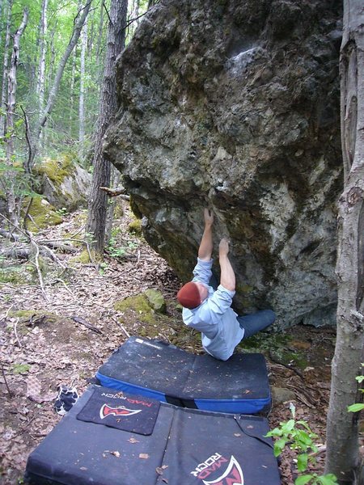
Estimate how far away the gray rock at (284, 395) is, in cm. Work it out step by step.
Edge pixels: (271, 396), (295, 396)
True size ≈ 23.9 cm
Size in the image = 295 − 271 = 24 px
Focal length ≈ 350 px
Depth = focal length × true size ÷ size in the image = 350 × 23.9 ÷ 24 = 348.5 cm
